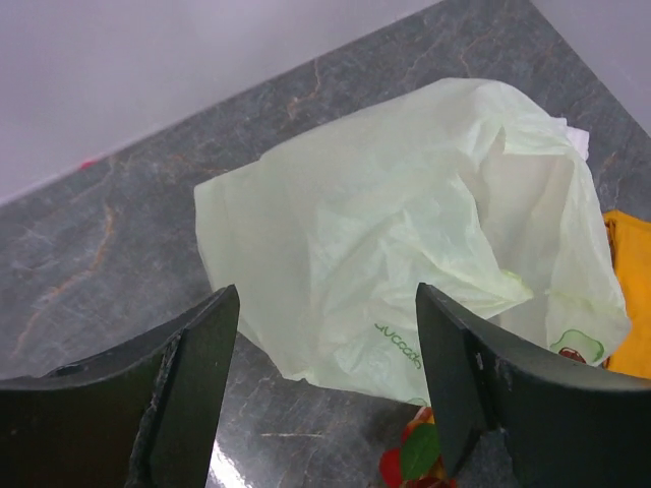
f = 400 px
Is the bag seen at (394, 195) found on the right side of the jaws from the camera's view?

Yes.

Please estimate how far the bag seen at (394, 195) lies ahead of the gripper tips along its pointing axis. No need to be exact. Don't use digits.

One hundred nine millimetres.

